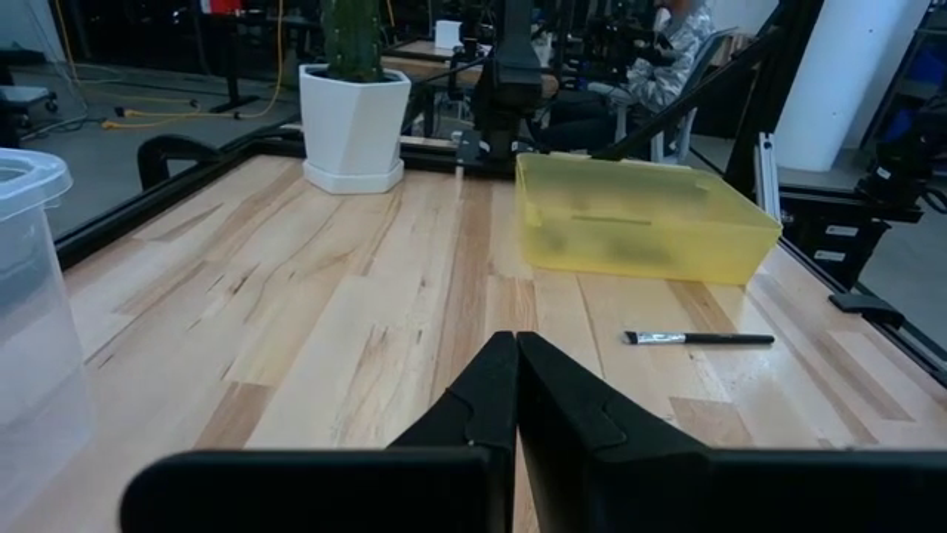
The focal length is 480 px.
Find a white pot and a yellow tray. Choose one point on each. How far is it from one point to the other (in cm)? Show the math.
White pot: at (352, 111), depth ≈ 55.6 cm
Yellow tray: at (662, 239), depth ≈ 47.2 cm
Difference in the image plane ≈ 36.1 cm
Depth difference = 55.6 − 47.2 = 8.4 cm
Straight-line distance = √(difference in the image plane² + depth difference²) = √(36.1² + 8.4²) = 37.1 cm
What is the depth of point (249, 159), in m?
0.70
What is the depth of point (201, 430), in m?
0.28
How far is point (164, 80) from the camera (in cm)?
455.6
